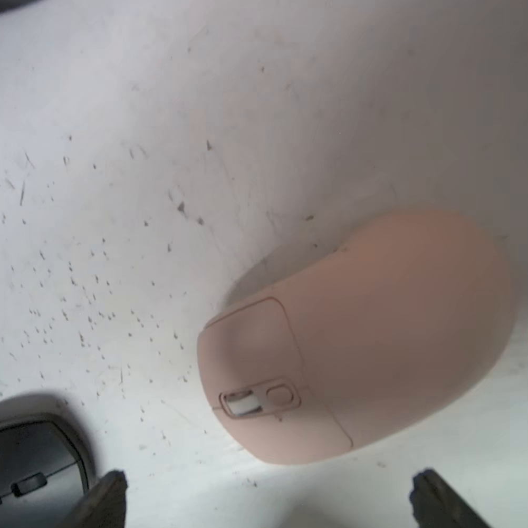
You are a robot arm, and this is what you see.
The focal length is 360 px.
In the picture from the camera on the wrist, what's the up/down difference between the pink mouse @ (360, 341) and the gripper's direction line? Roughly is fine. Just 0.03 m up.
How far is the pink mouse @ (360, 341) in front of your fingers, counting only the gripper's forward direction? Roughly is fine. That'd be 0.02 m.
is the pink mouse @ (360, 341) more right than the gripper fingers
(Y/N) Y
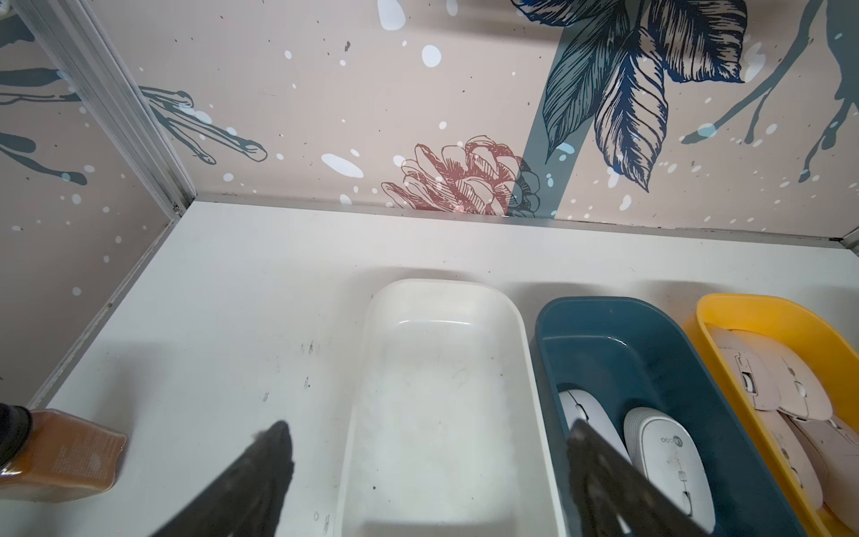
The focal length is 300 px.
How far is the white bin @ (446, 286) in front of your fingers, counting only the gripper's forward direction? Roughly is fine. That'd be 0.23 m.
is the white bin @ (446, 286) more right than the gripper fingers
(Y/N) Y
